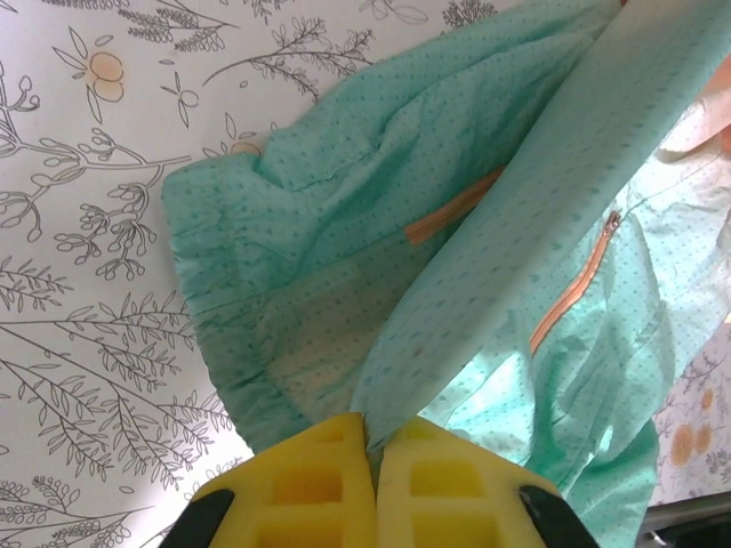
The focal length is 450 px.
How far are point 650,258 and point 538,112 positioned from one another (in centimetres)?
14.1

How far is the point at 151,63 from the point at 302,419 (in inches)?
5.96

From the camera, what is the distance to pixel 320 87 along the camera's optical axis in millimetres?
204

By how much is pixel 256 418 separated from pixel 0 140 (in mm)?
134

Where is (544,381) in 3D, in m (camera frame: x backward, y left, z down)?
(-0.255, -0.100, 0.062)

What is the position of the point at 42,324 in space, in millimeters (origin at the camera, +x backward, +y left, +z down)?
(-158, 117, 18)

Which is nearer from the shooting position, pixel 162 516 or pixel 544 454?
pixel 162 516

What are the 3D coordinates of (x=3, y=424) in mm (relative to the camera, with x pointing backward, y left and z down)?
(-154, 128, 52)

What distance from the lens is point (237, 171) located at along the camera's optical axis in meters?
0.177

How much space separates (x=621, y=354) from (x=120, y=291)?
28.1 centimetres

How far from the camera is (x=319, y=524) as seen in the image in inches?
2.35

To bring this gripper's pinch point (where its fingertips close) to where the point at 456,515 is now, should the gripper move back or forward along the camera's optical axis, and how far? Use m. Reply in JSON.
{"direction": "back", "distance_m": 0.035}

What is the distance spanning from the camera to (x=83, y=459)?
16.7 centimetres

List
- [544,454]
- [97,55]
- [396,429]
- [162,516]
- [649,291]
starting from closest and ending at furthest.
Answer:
[396,429] < [97,55] < [162,516] < [544,454] < [649,291]

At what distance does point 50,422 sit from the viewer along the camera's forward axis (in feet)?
0.530

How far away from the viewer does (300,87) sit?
0.656 ft

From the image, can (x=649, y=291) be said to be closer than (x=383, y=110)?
No

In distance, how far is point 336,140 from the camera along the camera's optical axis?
196 mm

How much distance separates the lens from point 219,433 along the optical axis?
193 millimetres

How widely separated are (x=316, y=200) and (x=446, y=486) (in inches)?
5.50

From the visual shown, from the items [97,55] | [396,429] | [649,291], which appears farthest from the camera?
[649,291]

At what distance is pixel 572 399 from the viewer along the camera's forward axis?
10.32 inches

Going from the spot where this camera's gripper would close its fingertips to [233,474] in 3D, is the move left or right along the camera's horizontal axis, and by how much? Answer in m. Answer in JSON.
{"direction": "left", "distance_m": 0.023}

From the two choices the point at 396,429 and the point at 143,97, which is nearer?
the point at 396,429

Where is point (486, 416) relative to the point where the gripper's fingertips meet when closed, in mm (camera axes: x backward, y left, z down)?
(-122, -55, 34)

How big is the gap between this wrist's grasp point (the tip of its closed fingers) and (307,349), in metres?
0.101

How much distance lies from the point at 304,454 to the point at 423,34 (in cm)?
22.4
